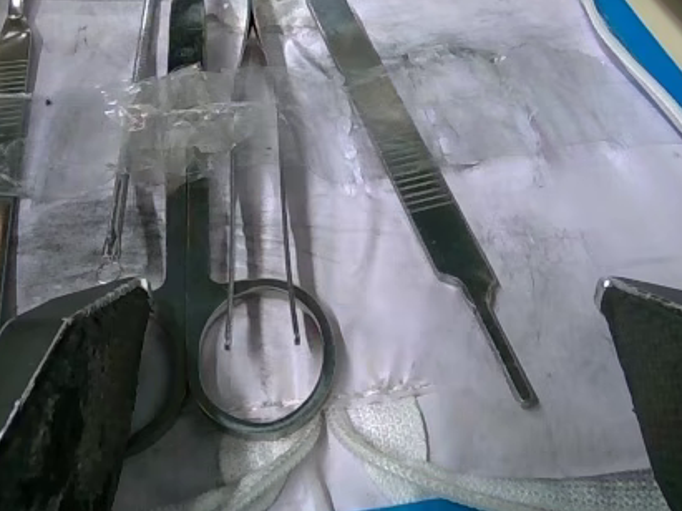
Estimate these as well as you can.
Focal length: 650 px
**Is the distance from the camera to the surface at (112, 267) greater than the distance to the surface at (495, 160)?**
nope

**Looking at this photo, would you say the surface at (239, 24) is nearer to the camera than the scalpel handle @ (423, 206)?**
nope

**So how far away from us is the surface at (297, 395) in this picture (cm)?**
9.7

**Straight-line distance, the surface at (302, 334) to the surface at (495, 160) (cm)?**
5.8

